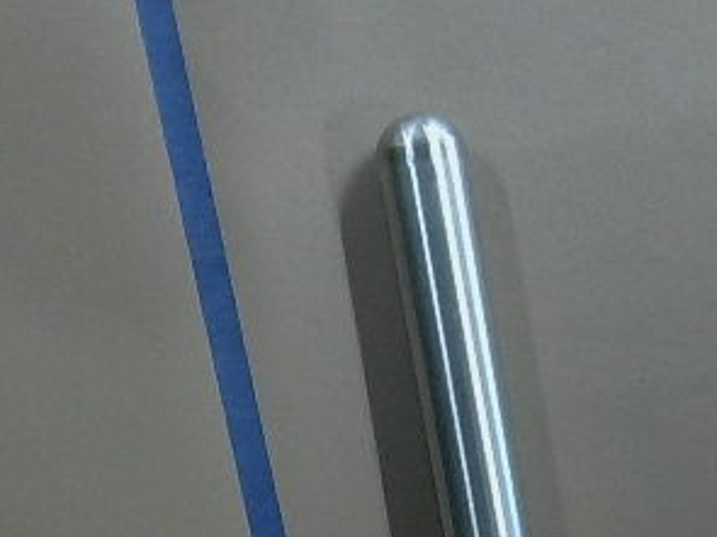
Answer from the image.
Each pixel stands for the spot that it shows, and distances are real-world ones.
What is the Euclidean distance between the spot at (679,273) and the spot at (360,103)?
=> Somewhere around 10.3 cm.
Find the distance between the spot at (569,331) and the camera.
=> Around 32.6 cm.
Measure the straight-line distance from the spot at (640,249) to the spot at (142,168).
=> Around 14.3 cm.
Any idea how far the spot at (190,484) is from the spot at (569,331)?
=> Approximately 11.8 cm.
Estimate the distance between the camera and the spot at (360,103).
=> Its depth is about 31.9 cm.
